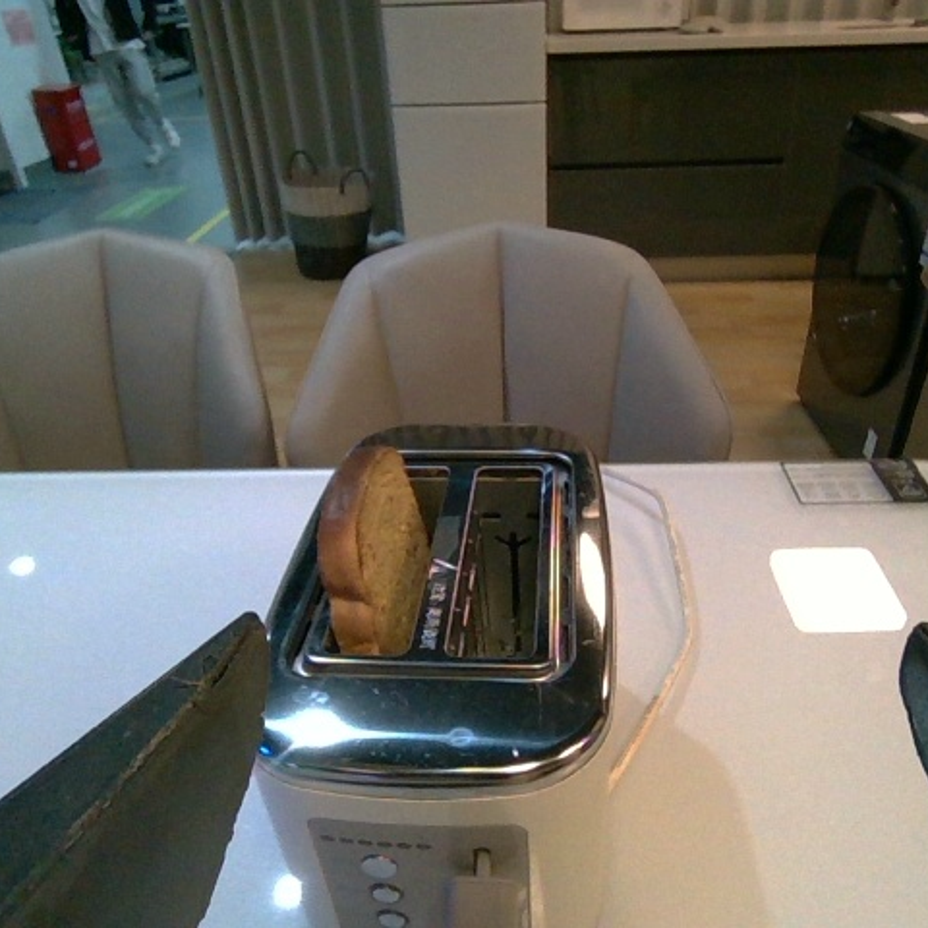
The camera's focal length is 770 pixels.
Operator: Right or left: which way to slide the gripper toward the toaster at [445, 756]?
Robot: left
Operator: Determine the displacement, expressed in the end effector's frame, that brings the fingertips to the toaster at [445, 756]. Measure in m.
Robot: left by 0.035, down by 0.154, forward by 0.110
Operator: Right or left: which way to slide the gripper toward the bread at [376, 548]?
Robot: left
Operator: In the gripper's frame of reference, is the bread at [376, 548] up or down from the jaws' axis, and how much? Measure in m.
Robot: down by 0.132
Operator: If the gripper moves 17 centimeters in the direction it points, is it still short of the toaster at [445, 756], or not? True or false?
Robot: false
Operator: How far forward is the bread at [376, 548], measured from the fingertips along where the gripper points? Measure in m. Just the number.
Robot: 0.206
